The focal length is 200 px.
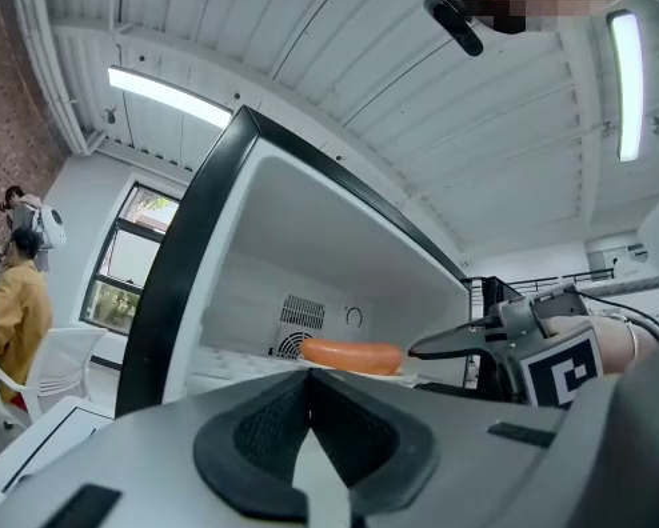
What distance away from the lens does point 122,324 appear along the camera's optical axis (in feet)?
6.273

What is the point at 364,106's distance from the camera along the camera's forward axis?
4.909ft

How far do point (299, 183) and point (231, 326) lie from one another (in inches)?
9.20

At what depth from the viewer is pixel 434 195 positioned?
237.3cm

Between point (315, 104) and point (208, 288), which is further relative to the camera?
point (315, 104)

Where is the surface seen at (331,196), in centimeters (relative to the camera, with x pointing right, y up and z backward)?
(0.2, 5.4, -15.8)

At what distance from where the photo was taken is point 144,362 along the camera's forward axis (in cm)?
6.1

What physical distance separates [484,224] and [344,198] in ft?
11.169

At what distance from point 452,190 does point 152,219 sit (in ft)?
13.521

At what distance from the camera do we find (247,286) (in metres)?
0.296

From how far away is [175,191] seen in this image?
8.179 ft

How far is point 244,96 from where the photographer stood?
1446 millimetres

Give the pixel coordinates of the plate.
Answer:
(363, 374)

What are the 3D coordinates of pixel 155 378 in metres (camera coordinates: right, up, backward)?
(-0.076, -0.051, -0.062)

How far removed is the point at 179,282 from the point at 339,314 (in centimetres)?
34.9

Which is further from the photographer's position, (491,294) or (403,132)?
(403,132)

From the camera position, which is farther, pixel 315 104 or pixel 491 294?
pixel 315 104

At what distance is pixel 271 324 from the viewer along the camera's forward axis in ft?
1.021
